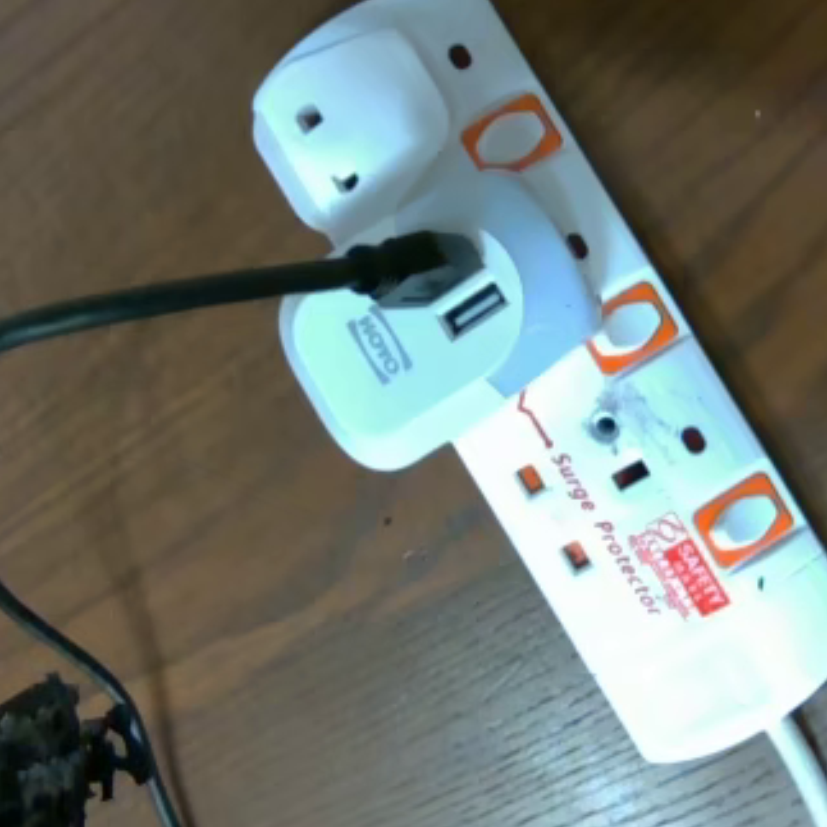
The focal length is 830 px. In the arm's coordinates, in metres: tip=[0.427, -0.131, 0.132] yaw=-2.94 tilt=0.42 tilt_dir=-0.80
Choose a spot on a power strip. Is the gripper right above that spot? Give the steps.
Power strip: at (628, 480)
Going straight down, the gripper lands at: (585, 526)
Offset right in the picture: about 0.011 m
Offset up in the picture: about 0.013 m
Picture right, in the arm's axes = (cos(yaw), sin(yaw)) = (cos(-2.94), sin(-2.94)) = (-0.980, -0.200)
Picture up, in the arm's axes = (-sin(yaw), cos(yaw)) = (0.200, -0.980)
Move = offset right * picture right + offset up * picture up = 0.011 * (-0.980, -0.200) + 0.013 * (0.200, -0.980) = (-0.008, -0.015) m
Goal = tip + move = (0.427, -0.131) + (-0.008, -0.015) = (0.419, -0.146) m
Distance to move = sqrt((-0.008)^2 + (-0.015)^2) = 0.017 m
Lined up (within 0.02 m)? 0.017 < 0.02, so yes
